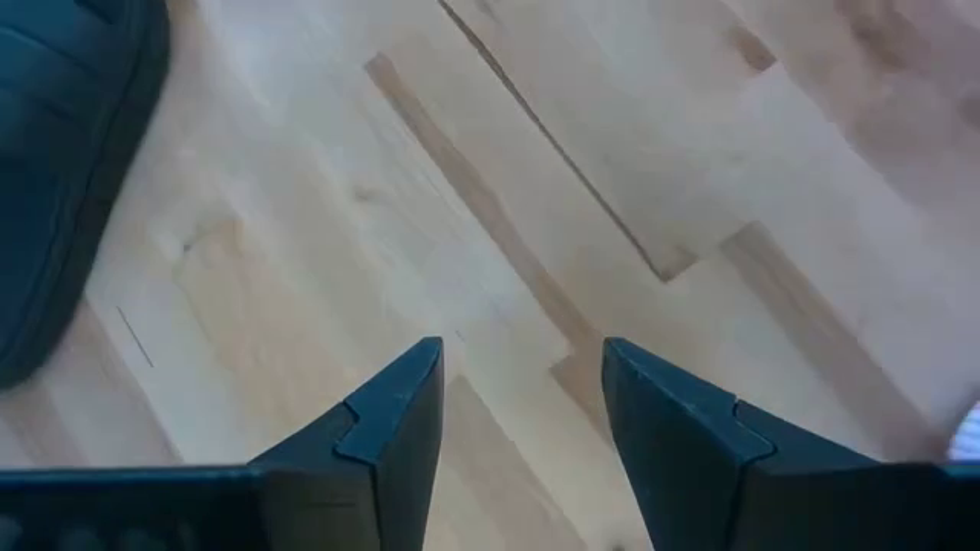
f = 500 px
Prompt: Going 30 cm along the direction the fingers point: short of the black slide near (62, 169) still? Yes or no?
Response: no

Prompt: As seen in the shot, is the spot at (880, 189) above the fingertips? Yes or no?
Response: yes

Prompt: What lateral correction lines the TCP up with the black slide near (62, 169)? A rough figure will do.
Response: left by 0.20 m

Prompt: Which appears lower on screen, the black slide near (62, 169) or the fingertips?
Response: the fingertips

